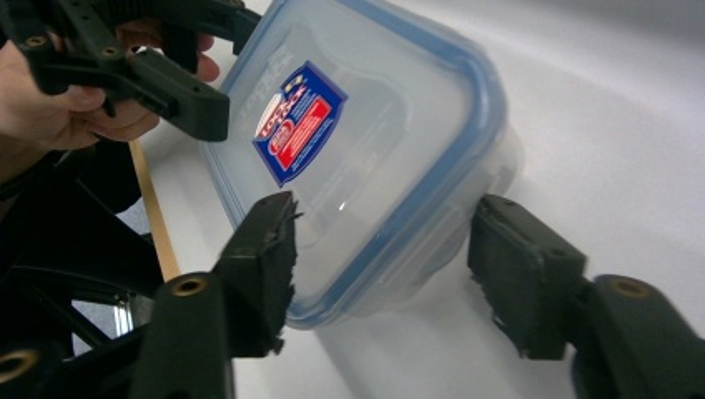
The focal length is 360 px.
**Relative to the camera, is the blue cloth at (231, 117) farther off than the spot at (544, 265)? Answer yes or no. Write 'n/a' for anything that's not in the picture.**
n/a

**So is the lid at (374, 142) further from the camera than 0.04 metres, would you say? Answer yes or no. Write 'n/a' for anything that's not in the picture.**
yes

**Where along the depth axis is the spot at (348, 132), counting from the camera? Reply in plain English.**
Estimated at 0.099 metres.

